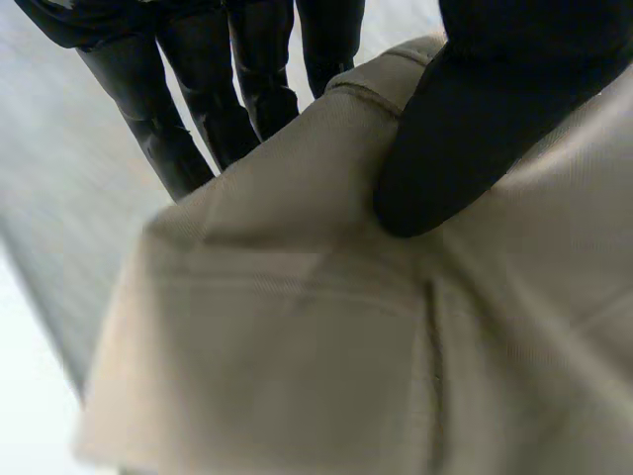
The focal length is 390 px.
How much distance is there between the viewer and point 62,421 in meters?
0.537

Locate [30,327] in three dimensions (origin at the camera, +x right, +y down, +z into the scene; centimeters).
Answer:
(-41.8, 12.6, 56.0)

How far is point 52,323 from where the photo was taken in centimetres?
57.6

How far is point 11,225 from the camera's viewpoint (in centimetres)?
58.3

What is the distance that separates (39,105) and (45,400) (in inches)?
17.41

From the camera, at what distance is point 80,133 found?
601 millimetres

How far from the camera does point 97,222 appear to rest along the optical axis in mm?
591

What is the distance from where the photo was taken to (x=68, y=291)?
580 mm

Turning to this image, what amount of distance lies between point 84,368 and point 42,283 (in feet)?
0.470

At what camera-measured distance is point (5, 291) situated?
0.555 m

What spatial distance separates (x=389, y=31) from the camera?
2.109 ft

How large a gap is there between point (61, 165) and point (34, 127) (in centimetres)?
7.5

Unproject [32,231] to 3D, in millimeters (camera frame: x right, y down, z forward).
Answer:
(-433, -15, 584)

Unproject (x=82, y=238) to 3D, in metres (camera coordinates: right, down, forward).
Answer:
(-0.358, -0.003, 0.588)

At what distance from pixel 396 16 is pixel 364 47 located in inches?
3.12

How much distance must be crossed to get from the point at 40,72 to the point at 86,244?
284 mm

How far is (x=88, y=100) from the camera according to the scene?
606mm

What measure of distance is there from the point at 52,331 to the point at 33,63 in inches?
16.42
